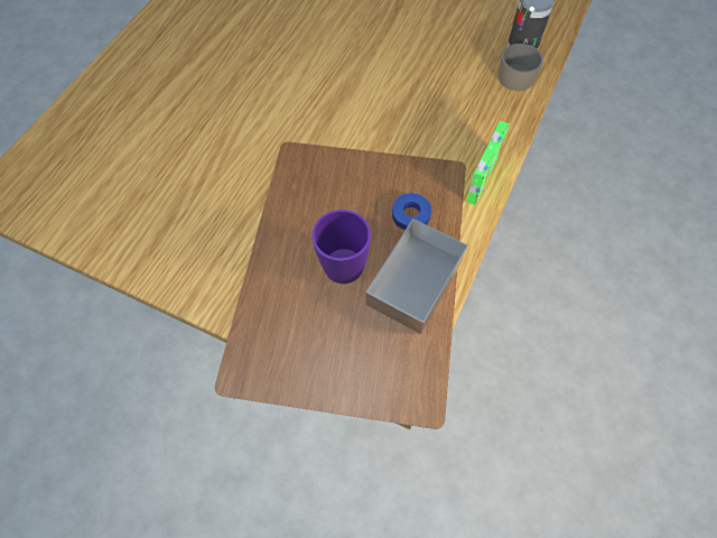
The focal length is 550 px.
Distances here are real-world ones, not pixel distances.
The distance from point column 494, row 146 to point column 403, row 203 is 7.3 inches.
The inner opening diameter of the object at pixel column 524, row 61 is 2.9 inches.
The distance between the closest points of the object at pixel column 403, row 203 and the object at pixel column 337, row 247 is 3.4 inches.
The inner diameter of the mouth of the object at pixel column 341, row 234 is 3.3 inches.
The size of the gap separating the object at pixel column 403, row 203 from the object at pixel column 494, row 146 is 2.8 inches.
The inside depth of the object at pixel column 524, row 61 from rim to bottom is 1.9 inches.
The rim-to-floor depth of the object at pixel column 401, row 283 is 1.9 inches.
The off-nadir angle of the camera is 27°.
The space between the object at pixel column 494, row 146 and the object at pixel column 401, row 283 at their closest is 4.4 inches.
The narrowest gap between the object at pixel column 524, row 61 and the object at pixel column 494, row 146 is 6.7 inches.
